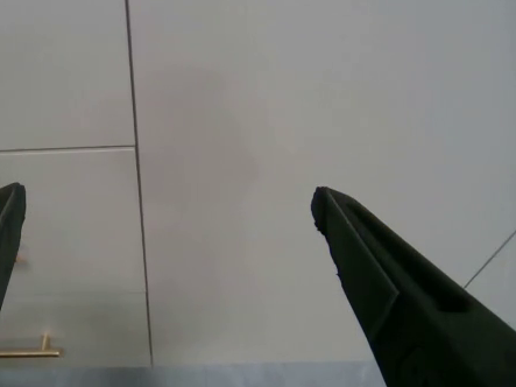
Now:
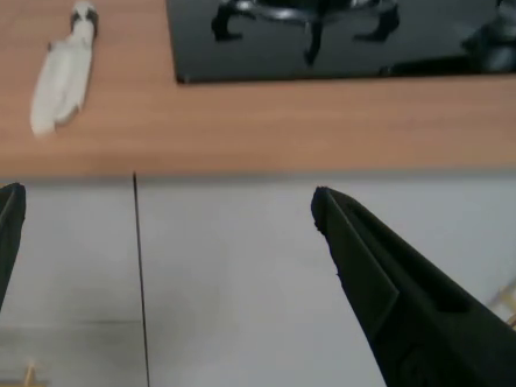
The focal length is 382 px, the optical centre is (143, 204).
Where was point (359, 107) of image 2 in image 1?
out of view
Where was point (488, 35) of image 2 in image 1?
out of view
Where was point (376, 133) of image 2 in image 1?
out of view
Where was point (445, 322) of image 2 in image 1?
on the gripper
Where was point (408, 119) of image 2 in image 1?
out of view
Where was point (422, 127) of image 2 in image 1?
out of view
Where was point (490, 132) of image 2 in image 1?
out of view
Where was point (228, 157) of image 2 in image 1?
out of view
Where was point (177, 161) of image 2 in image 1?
out of view
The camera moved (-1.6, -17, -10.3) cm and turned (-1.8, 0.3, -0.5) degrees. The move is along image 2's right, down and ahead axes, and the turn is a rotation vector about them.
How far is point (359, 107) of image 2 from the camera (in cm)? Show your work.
In image 1: out of view, so can't triangulate
Estimated depth ≈ 28.8 cm
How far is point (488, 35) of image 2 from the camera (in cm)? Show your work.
In image 1: out of view, so can't triangulate
Estimated depth ≈ 35.0 cm
